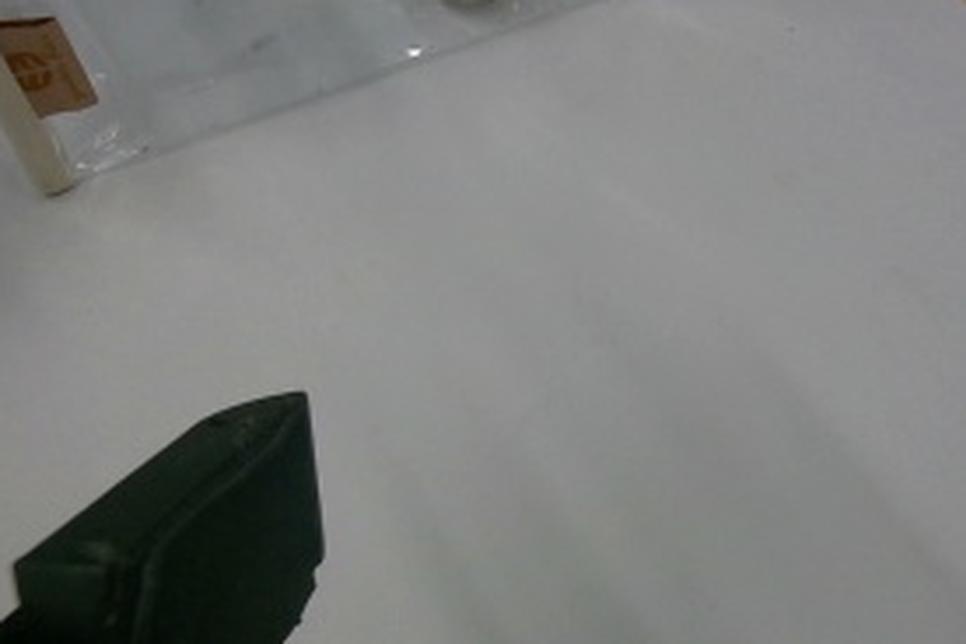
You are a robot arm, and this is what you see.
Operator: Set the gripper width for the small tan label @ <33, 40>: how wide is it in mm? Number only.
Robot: 18
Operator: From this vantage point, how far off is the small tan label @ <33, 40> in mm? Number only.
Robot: 215
